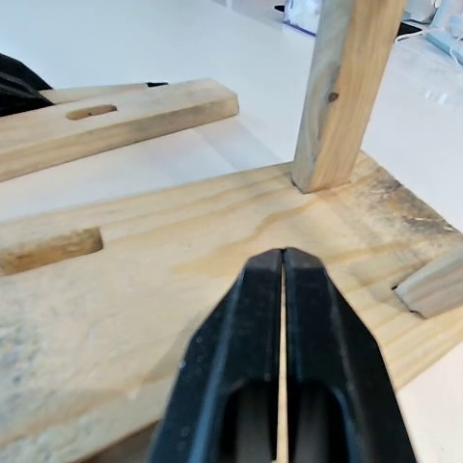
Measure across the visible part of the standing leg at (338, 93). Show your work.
True span ≈ 3.6 cm
Endpoints: (307, 87), (374, 100)
Apparent span = √((374 - 307)² + (100 - 87)²) = 68 px
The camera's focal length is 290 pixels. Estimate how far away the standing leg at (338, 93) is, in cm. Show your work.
Depth = focal length · true span / apparent span = 290 · 3.6 / 68 = 15.4 cm
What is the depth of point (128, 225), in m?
0.14
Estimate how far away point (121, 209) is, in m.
0.14
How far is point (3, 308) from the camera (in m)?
0.10
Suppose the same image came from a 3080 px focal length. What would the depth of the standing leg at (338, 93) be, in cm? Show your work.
Depth = focal length · true span / apparent span = 3080 · 3.6 / 68 = 163.1 cm
